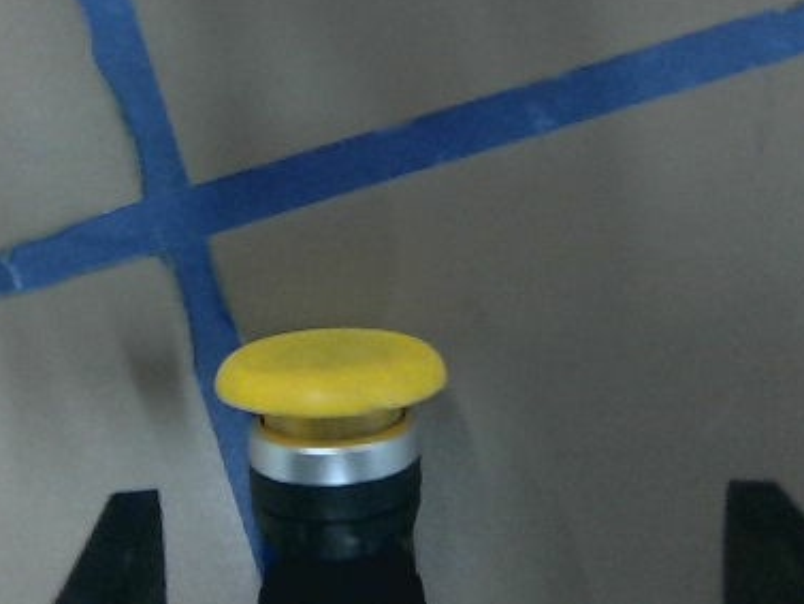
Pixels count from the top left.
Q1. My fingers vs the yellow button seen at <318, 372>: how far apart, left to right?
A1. left 0.7 inches

